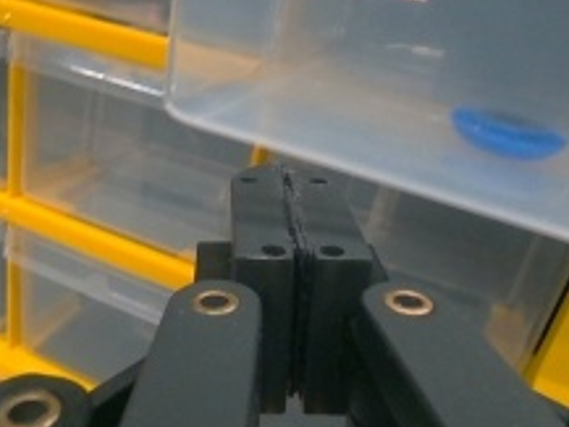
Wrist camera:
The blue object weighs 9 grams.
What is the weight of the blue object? 9 grams.
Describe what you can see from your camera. My dark gripper fingers are closed together in front of a storage unit with a yellow frame and clear plastic drawers. One translucent drawer at the upper right is close to the camera, and a curved blue object shows through it. The other drawers in view look empty.
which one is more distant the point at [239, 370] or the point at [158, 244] the point at [158, 244]
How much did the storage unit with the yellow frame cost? The photo can't tell me that.
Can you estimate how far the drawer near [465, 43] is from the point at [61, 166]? 180mm
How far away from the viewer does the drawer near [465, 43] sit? 182mm
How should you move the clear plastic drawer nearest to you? Slowly, keeping it level.
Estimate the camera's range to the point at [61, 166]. 257mm
